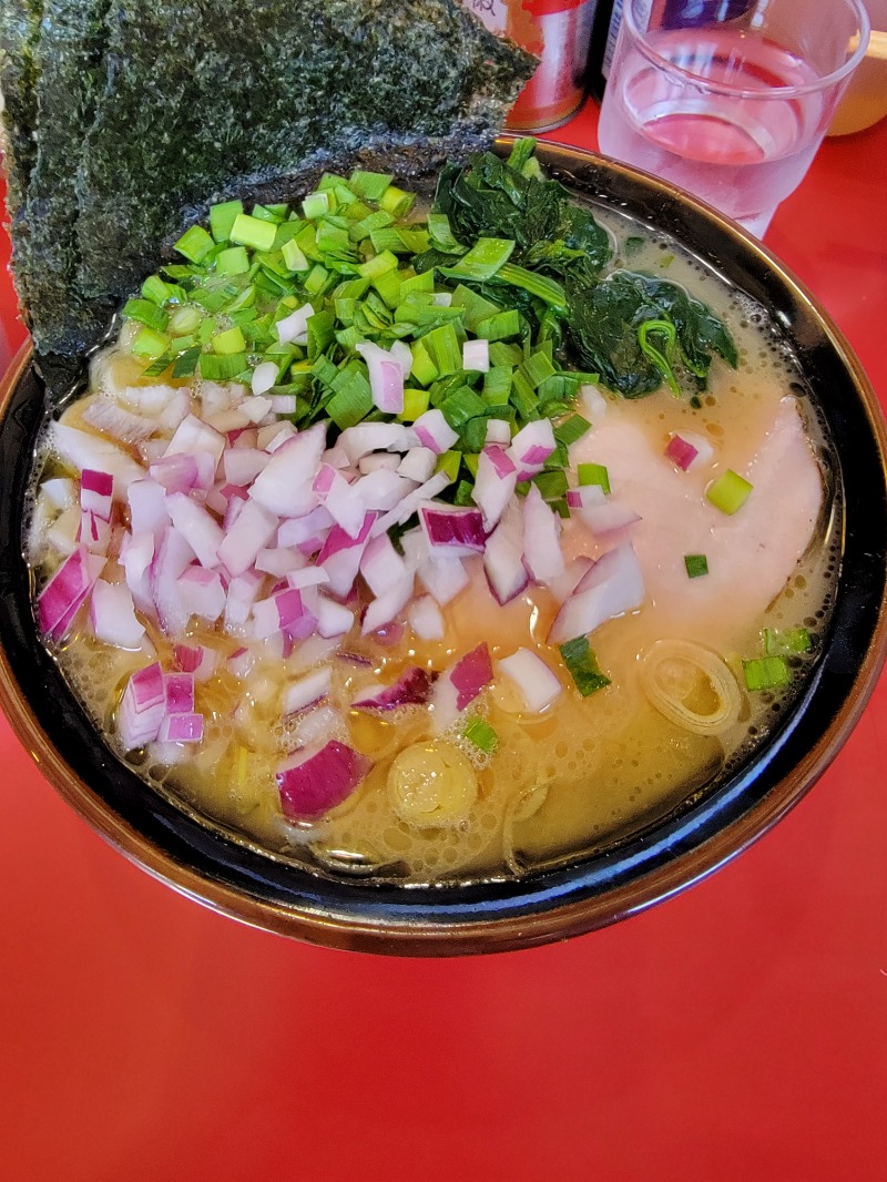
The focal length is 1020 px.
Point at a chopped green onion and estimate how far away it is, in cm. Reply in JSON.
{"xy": [481, 261], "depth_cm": 23.5}
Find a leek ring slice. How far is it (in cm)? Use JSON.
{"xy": [686, 681], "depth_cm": 21.1}
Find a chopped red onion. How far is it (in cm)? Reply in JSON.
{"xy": [600, 594], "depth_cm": 20.9}
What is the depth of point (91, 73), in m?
0.212
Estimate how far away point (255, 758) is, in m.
0.205
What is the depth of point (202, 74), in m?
0.223
